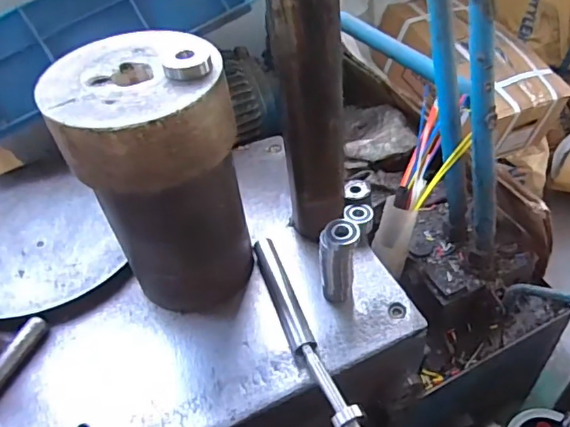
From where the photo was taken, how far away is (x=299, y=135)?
545mm

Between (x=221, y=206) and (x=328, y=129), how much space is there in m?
0.132

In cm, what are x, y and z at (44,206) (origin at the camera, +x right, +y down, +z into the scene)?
(-30.2, -0.8, 70.0)

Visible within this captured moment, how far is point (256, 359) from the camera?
530 mm

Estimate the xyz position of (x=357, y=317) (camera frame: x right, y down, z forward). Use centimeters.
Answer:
(7.9, 11.2, 55.9)

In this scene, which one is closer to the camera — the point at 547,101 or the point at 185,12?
the point at 185,12

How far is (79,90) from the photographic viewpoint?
439 millimetres

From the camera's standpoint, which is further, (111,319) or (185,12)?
(185,12)

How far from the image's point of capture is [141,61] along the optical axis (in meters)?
0.464

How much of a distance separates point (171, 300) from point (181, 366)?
0.248ft

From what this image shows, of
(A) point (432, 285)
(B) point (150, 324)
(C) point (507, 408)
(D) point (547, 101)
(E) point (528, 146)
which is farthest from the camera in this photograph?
(E) point (528, 146)

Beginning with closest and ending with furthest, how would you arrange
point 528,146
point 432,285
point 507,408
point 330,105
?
point 330,105 < point 432,285 < point 507,408 < point 528,146

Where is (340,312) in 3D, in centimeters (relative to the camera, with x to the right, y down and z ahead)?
(6.1, 10.7, 56.4)

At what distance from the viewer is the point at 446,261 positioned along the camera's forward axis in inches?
27.39

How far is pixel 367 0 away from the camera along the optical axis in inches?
45.35

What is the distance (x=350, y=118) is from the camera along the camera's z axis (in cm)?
101.0

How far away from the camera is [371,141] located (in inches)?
32.06

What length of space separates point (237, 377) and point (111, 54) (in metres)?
0.321

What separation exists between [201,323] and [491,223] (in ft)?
1.200

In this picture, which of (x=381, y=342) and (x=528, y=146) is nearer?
(x=381, y=342)

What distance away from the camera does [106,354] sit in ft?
1.831

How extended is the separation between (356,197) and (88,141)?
0.332m

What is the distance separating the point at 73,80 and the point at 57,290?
0.845 feet
